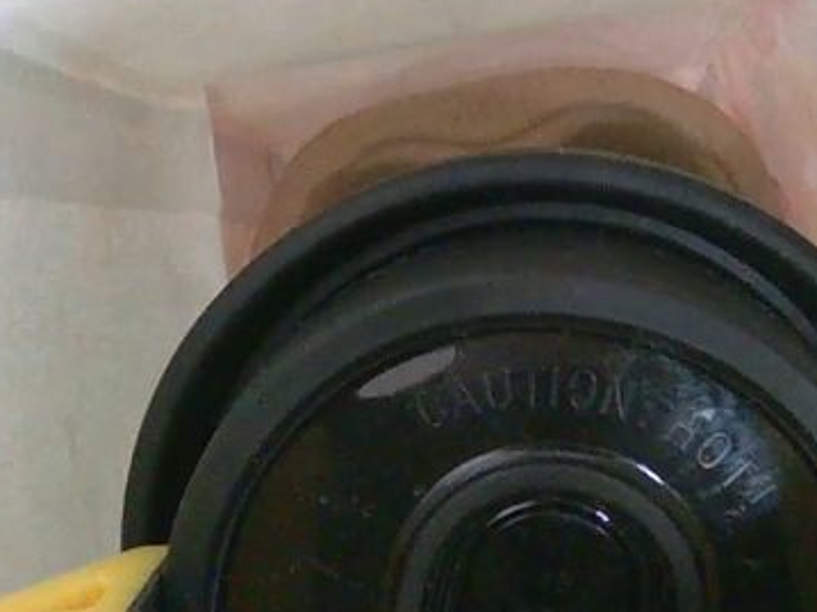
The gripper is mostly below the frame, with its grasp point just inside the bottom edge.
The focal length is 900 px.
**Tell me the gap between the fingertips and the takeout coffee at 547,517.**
17 mm

